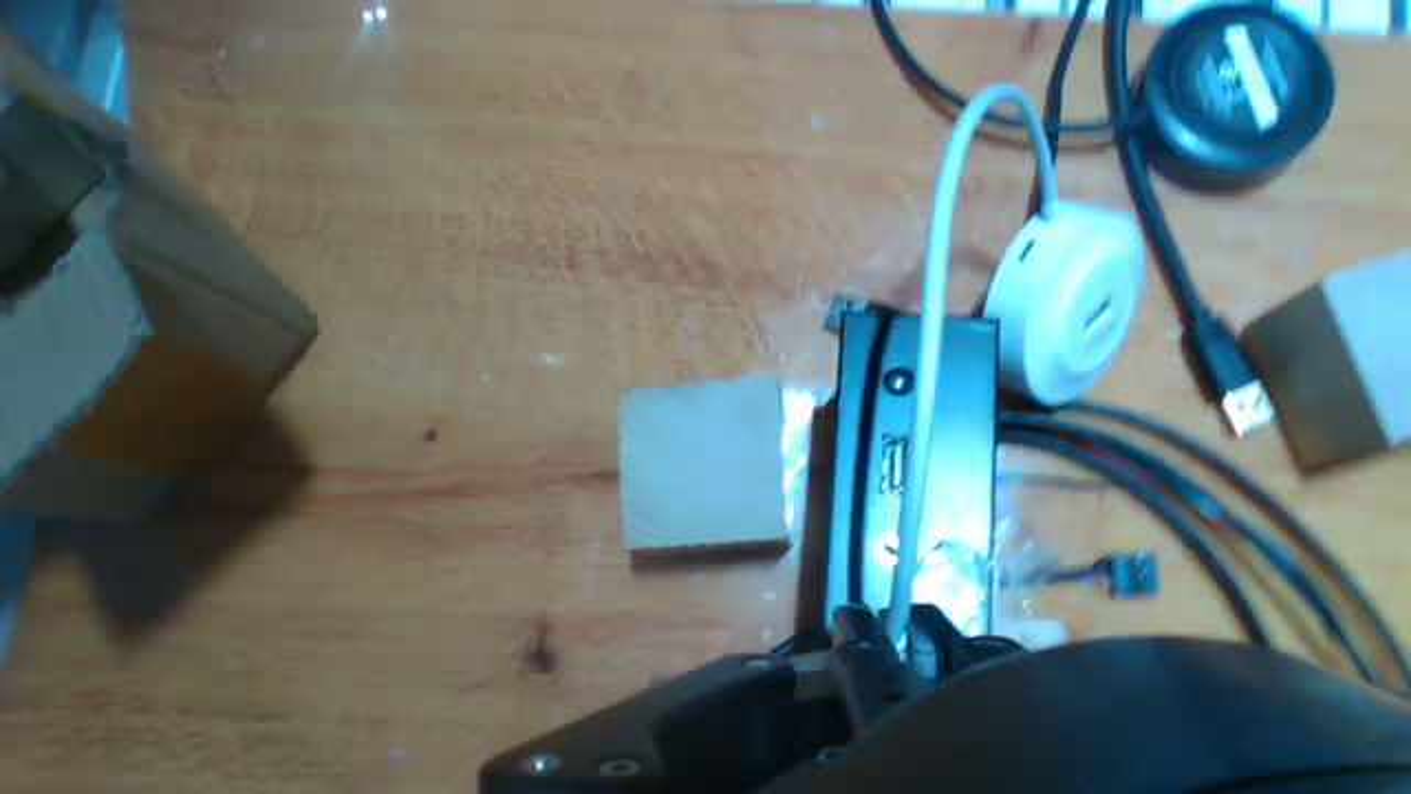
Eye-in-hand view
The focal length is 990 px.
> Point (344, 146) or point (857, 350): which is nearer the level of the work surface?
point (344, 146)
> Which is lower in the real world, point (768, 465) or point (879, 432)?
point (768, 465)
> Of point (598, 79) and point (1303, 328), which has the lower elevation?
point (598, 79)
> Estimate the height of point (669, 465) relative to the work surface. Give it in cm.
5.1
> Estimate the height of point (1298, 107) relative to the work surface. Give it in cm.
2.3
